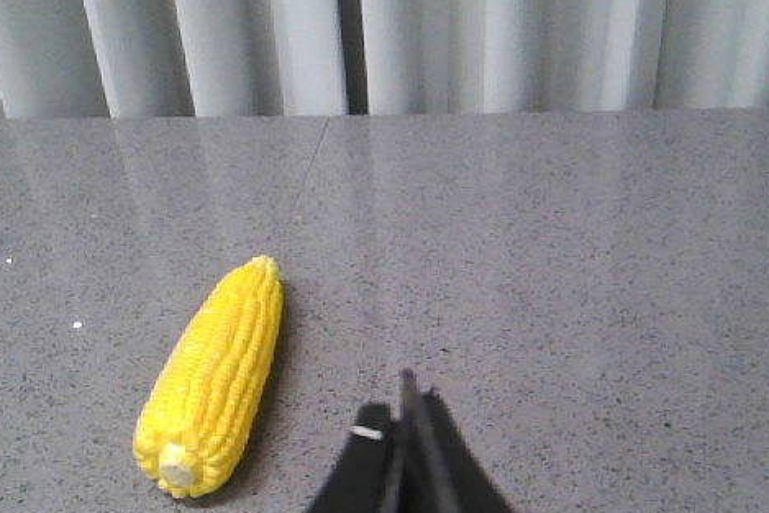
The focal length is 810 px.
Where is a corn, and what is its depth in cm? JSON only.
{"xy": [200, 408], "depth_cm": 36.9}
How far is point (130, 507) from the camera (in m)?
0.380
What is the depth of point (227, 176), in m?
0.679
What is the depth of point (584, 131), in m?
0.719
